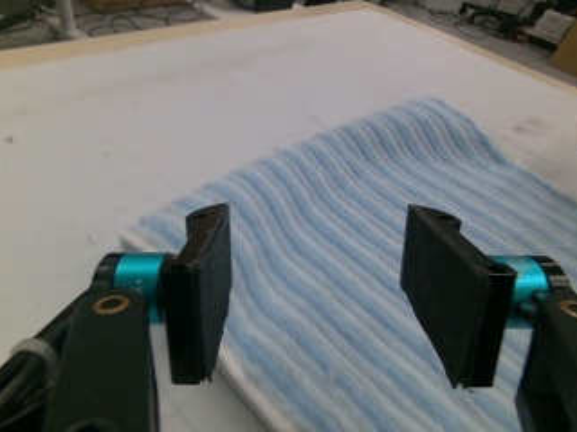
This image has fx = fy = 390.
Question: What's the depth to the towel at 366,234 (cm)? Use a full sentence.
Answer: The camera is separated from the towel at 366,234 by 22.6 centimeters.

Question: What's the camera's distance to the spot at pixel 377,83 (cm)? Use a full sentence.
Answer: The spot at pixel 377,83 is at a depth of 38.5 centimeters.

Question: Looking at this photo, is the spot at pixel 53,157 or the spot at pixel 388,326 farther from where the picture was taken? Use a full sentence.
Answer: Of the spot at pixel 53,157 and the spot at pixel 388,326, the one farther from the camera is the spot at pixel 53,157.

Question: What distance is the spot at pixel 540,224 from the camera at (cm)? Use a full sentence.
Answer: Along the camera's viewing axis, the spot at pixel 540,224 is 26.4 centimeters out.

